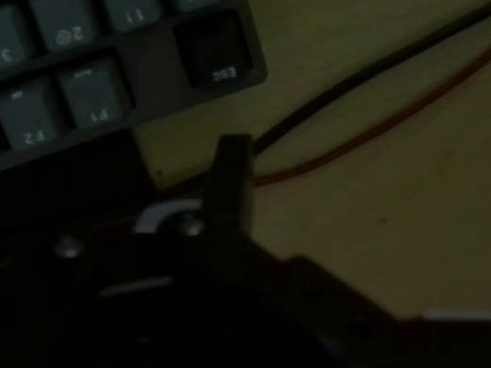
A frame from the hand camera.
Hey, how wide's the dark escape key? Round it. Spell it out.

Two centimetres

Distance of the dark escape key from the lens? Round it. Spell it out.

Twenty-one centimetres

